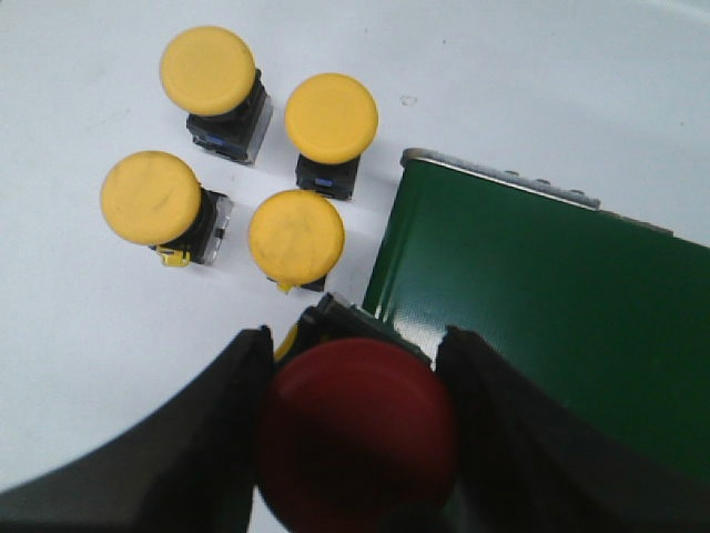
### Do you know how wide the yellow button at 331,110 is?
Around 3.7 cm, I'd say.

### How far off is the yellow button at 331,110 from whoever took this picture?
Its depth is about 22.1 cm.

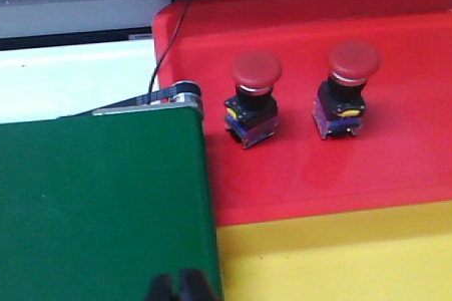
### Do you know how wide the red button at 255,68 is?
Around 3.5 cm, I'd say.

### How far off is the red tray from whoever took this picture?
Its depth is about 40.2 cm.

